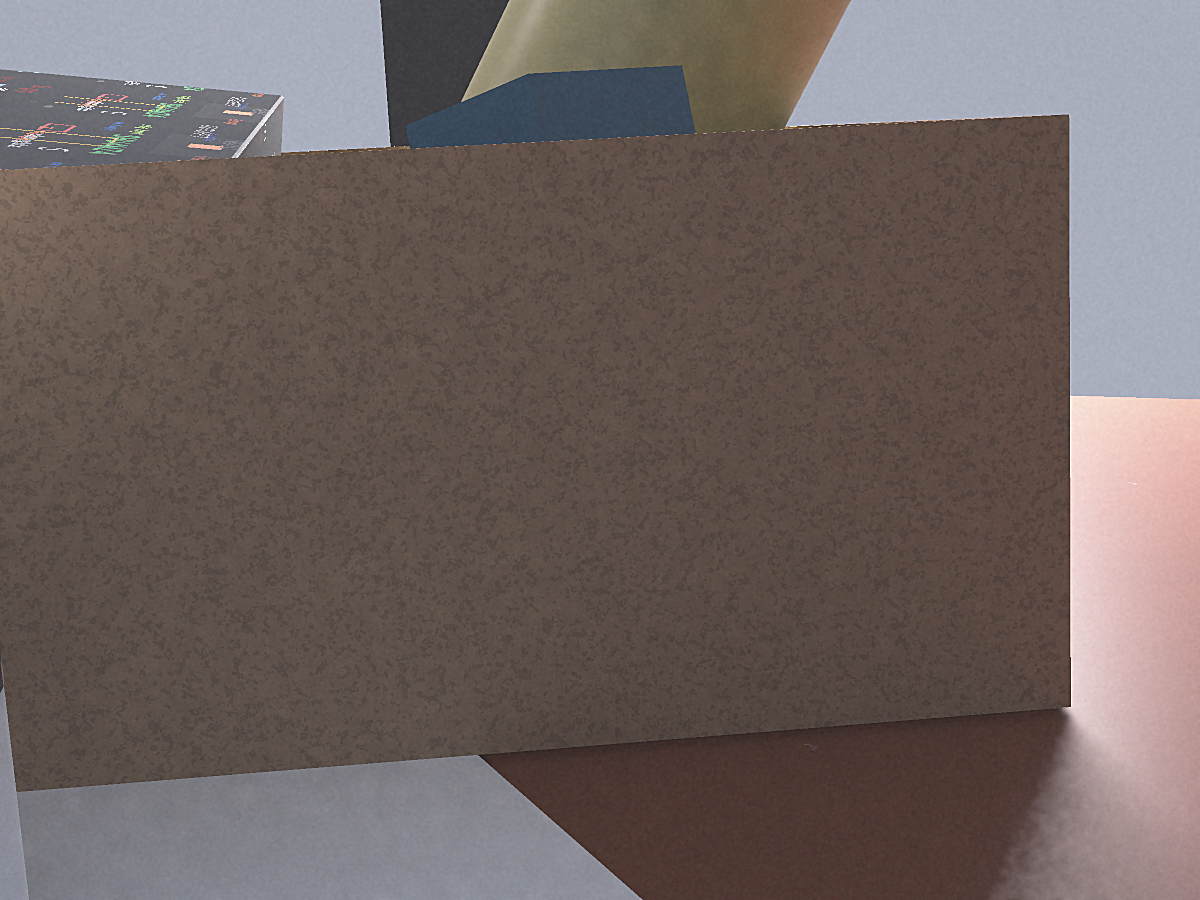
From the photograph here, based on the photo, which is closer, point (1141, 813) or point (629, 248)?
point (1141, 813)

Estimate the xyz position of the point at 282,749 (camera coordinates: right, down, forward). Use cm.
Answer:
(-6.3, 5.9, 34.5)

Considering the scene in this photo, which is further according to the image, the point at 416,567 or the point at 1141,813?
the point at 416,567

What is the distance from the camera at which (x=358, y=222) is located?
32.8 centimetres

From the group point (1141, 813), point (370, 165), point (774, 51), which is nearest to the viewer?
point (1141, 813)

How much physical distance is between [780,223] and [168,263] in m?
0.116

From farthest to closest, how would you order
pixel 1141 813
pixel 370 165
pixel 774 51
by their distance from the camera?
pixel 774 51, pixel 370 165, pixel 1141 813

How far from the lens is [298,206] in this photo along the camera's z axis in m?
0.327

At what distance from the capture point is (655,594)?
34.6 centimetres

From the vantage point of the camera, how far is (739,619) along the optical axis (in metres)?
0.349

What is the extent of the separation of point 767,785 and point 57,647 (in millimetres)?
139

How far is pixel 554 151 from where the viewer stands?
329 millimetres

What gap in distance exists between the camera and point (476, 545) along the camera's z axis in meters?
0.341

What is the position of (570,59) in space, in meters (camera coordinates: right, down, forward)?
(-0.008, -0.108, 0.481)

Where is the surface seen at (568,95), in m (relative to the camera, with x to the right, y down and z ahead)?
(-0.007, -0.078, 0.385)

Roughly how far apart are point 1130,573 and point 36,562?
280 millimetres

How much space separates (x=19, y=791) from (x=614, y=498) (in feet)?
0.427

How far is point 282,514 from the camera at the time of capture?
0.336 m

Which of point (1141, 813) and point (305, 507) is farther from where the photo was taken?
point (305, 507)

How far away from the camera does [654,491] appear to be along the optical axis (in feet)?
1.123

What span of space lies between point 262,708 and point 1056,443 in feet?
0.546

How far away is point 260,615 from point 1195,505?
12.52 inches

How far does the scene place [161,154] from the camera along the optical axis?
1.348ft
